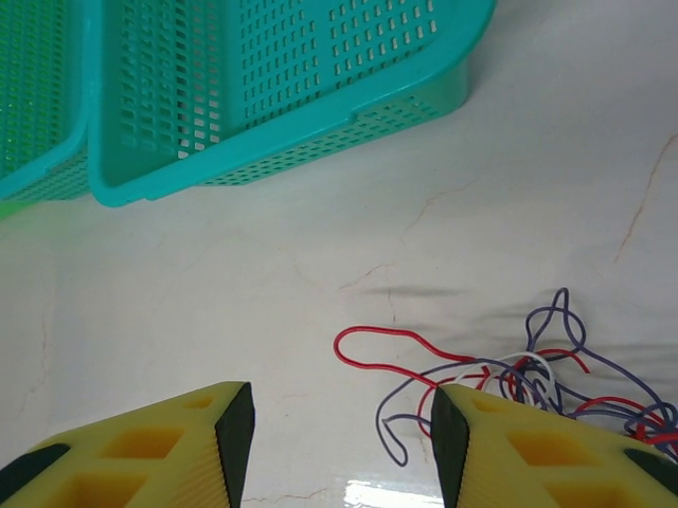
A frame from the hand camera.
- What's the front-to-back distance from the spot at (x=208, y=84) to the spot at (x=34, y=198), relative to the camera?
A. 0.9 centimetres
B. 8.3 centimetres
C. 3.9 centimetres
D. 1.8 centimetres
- B
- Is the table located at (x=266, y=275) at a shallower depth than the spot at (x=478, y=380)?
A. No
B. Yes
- A
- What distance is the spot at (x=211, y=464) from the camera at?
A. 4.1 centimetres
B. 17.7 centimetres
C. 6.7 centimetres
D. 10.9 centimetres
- C
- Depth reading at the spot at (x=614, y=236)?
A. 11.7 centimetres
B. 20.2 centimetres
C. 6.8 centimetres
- B
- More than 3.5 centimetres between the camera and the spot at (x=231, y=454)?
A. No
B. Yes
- B
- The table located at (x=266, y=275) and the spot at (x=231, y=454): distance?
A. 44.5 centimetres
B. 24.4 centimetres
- B
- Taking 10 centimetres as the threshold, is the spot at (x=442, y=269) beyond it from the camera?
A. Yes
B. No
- A
